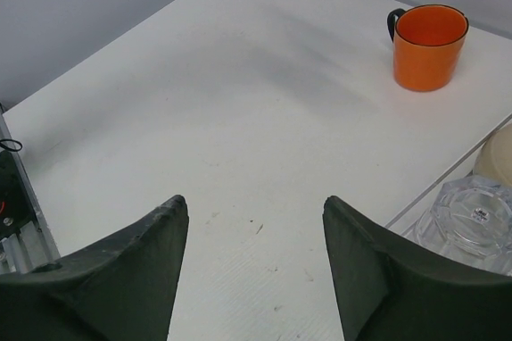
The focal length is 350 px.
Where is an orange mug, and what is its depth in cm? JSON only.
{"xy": [427, 33], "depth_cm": 49.6}
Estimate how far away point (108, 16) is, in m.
0.831
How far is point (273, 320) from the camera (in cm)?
37.5
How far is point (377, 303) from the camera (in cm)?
8.3
